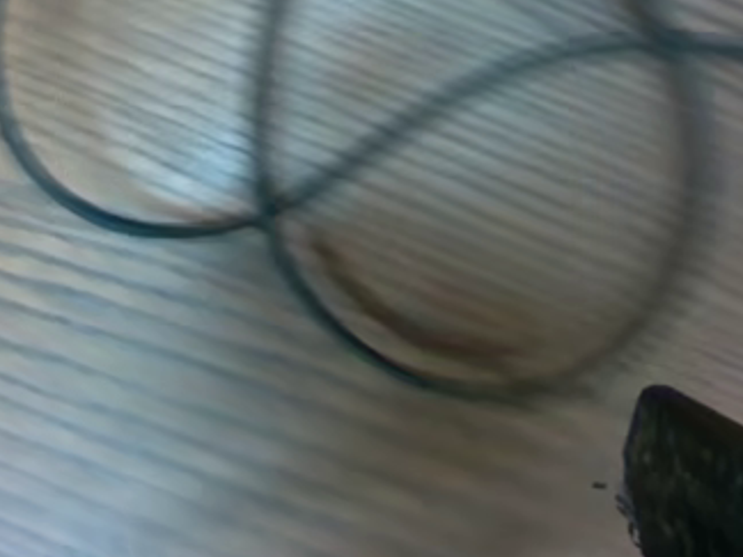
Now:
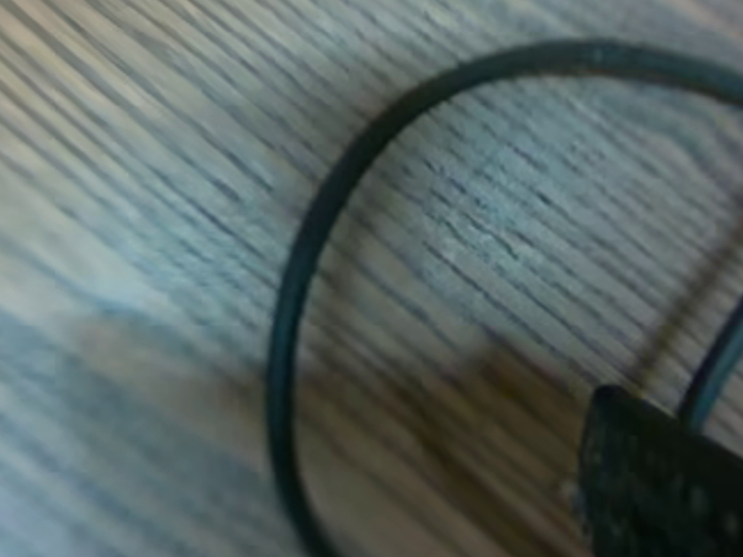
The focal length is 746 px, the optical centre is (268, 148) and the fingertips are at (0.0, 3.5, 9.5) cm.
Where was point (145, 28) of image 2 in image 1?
out of view
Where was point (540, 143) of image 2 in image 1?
out of view
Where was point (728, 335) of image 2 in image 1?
[280, 7]
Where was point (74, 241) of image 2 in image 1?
out of view
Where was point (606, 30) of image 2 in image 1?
out of view
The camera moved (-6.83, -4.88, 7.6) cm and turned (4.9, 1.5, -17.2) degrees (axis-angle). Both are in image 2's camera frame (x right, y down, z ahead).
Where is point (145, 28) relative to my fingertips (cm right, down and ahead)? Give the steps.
Same point in image 1: out of view, so can't triangulate
Estimated depth ≈ 14.6 cm
Right of the camera = (x - centre x) * depth / focal length = (145 - 268) * 14.6 / 746 = -2.4 cm
Down from the camera = (y - centre y) * depth / focal length = (28 - 148) * 14.6 / 746 = -2.3 cm
Offset = (right, down, depth) - fingertips = (-2.4, -2.3, 14.6) - (0.0, 3.5, 9.5) = (-2.4, -5.8, 5.1) cm
Between the fingers? no
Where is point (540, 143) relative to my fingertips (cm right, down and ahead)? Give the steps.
Same point in image 1: out of view, so can't triangulate
Estimated depth ≈ 13.7 cm
Right of the camera = (x - centre x) * depth / focal length = (540 - 268) * 13.7 / 746 = 5.0 cm
Down from the camera = (y - centre y) * depth / focal length = (143 - 148) * 13.7 / 746 = -0.1 cm
Offset = (right, down, depth) - fingertips = (5.0, -0.1, 13.7) - (0.0, 3.5, 9.5) = (5.0, -3.6, 4.2) cm
Between the fingers? no
